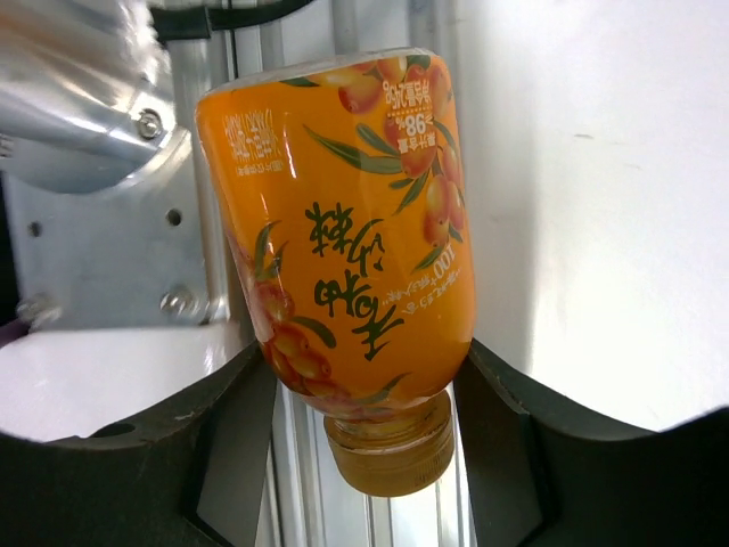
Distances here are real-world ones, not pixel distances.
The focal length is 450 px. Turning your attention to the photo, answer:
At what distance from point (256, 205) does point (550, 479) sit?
0.07 meters

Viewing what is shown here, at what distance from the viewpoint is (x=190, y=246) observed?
0.15m

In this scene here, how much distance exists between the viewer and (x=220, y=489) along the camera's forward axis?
3.52 inches

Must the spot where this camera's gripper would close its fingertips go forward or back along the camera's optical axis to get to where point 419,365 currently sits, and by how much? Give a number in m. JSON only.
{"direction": "back", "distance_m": 0.042}

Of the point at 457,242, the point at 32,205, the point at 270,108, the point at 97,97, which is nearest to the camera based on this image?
the point at 270,108

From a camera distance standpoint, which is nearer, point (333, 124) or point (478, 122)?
point (333, 124)

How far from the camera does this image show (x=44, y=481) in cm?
4.7

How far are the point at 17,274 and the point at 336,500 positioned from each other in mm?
154

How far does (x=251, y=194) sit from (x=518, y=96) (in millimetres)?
100

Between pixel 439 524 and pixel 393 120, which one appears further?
pixel 439 524

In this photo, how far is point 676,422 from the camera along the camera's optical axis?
0.15m

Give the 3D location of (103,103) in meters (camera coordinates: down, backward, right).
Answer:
(-0.052, -0.134, -0.081)

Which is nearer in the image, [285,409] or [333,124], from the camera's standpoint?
[333,124]

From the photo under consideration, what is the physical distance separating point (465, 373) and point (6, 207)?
0.18 metres

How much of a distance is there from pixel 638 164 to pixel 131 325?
183 mm

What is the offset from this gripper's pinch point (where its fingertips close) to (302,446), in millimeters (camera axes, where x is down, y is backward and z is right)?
(43, -26, -25)

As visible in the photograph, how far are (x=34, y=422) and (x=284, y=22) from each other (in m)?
0.19

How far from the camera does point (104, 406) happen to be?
0.598 feet

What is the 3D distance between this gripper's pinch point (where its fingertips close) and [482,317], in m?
0.04

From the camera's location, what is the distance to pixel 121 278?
16.2 centimetres

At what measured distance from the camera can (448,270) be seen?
0.11m

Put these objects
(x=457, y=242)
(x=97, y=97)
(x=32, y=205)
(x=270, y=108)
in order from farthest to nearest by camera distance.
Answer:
(x=32, y=205) > (x=97, y=97) > (x=457, y=242) > (x=270, y=108)

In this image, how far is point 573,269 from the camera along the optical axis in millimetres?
149

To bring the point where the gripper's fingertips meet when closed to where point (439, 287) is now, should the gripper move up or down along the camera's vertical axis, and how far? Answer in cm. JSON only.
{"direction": "up", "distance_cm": 2.1}

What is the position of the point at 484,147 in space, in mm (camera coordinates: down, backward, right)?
(-43, -150, 39)

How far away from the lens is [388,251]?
0.10 metres

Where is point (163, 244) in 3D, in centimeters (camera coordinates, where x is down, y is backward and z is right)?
(-1.1, -15.7, -7.3)
